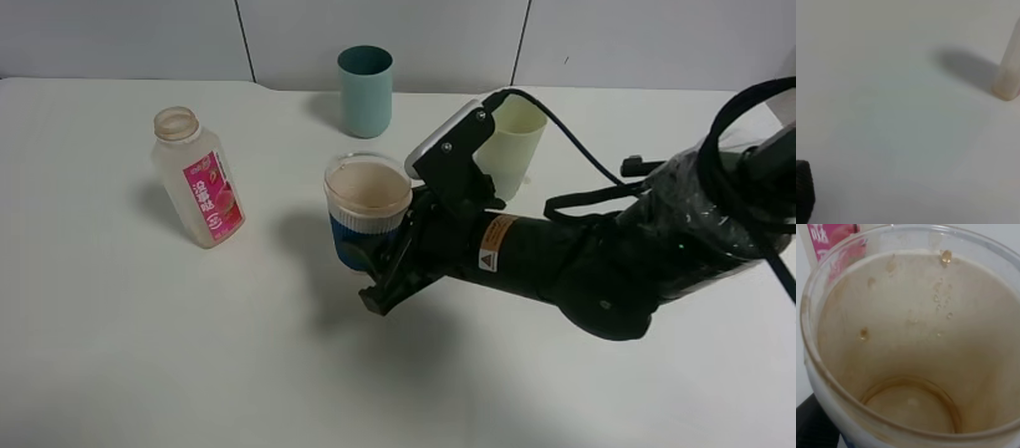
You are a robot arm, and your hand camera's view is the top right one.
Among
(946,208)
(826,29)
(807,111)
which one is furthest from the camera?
(826,29)

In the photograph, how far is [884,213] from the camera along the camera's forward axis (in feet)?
0.968

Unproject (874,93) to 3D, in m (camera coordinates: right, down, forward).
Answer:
(-0.047, -0.025, 0.396)

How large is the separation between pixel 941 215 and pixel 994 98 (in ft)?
0.600

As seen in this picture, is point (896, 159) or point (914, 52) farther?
point (914, 52)

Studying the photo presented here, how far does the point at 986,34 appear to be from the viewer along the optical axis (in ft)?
1.590

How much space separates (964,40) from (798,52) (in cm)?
26.7

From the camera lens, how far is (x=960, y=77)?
42.0 cm

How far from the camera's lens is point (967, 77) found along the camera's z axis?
42.0cm

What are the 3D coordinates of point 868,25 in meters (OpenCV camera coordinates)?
(-0.068, -0.149, 0.491)

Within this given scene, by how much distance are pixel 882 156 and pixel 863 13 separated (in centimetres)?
29.4

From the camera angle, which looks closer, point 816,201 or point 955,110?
point 816,201

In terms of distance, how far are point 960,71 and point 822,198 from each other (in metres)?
0.262

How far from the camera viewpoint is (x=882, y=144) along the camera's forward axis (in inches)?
13.63

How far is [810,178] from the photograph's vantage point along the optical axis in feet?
0.406

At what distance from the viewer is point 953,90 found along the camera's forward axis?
1.323 ft

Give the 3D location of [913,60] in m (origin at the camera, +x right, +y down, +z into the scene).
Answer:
(0.009, -0.079, 0.439)

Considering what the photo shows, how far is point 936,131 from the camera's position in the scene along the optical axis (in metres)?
0.361

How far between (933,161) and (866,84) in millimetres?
152

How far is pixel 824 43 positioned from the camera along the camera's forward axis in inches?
18.10

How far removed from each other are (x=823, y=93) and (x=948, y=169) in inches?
7.85

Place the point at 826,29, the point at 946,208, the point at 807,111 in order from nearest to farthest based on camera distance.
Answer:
the point at 946,208
the point at 807,111
the point at 826,29

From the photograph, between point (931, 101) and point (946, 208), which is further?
point (931, 101)
